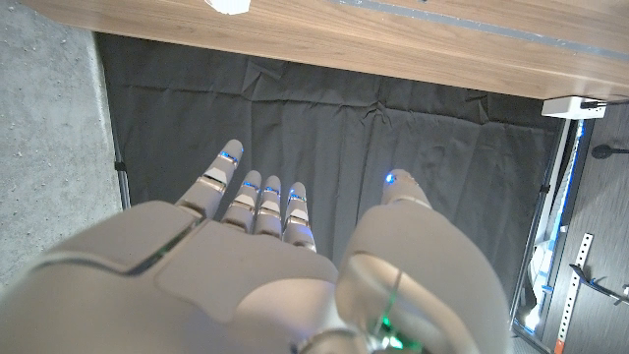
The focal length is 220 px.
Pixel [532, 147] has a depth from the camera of 81.1cm.
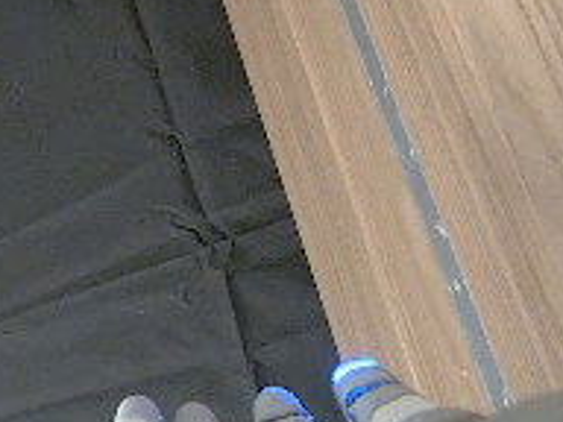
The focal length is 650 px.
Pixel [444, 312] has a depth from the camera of 34.5cm.
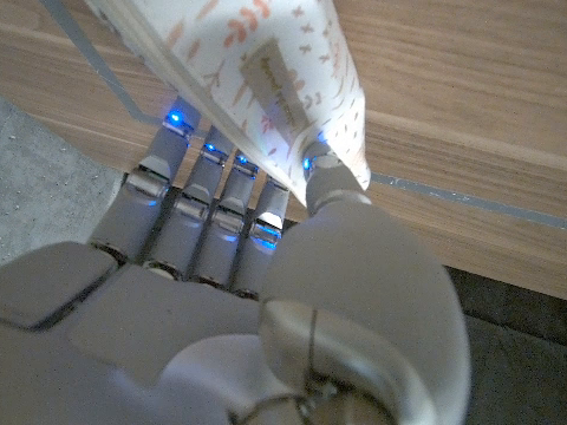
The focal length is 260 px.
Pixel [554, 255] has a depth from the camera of 34.0cm.
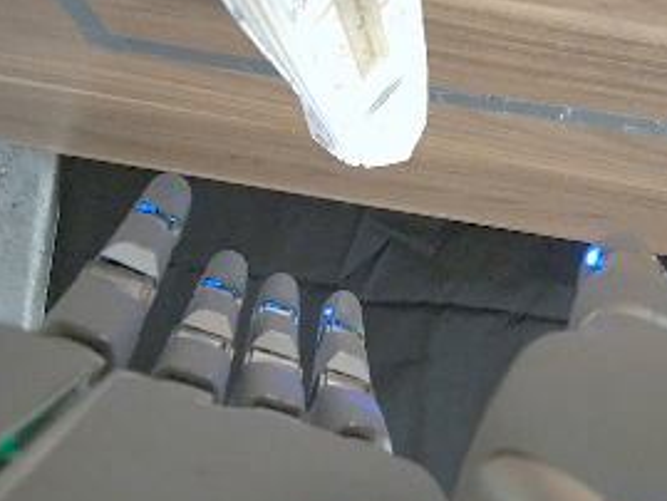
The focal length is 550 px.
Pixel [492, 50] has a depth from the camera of 26.6cm.
